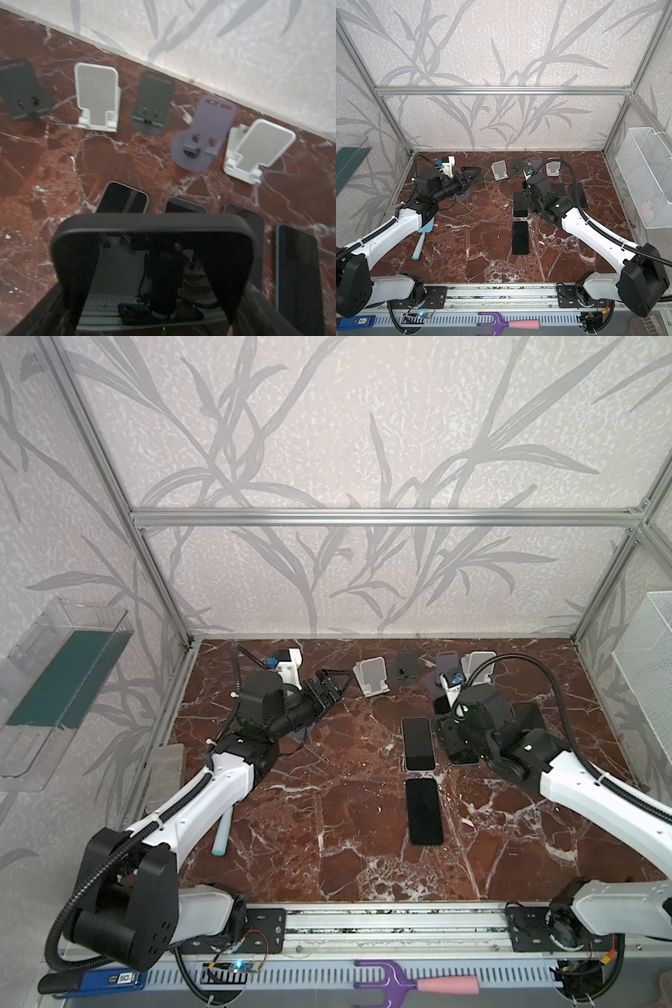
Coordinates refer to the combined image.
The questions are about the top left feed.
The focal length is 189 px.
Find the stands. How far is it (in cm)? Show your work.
Pixel: (96, 96)
Opposite edges: (76, 95), (120, 99)
Span in pixels = sqrt((120 - 76)^2 + (99 - 95)^2) = 44 px
Physical span: about 7.2 cm
Depth = focal length * physical span / span in pixels = 189 * 7.2 / 44 = 30.9 cm
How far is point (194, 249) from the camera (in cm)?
6.4
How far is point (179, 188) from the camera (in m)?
0.33
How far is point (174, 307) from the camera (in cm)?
7.8
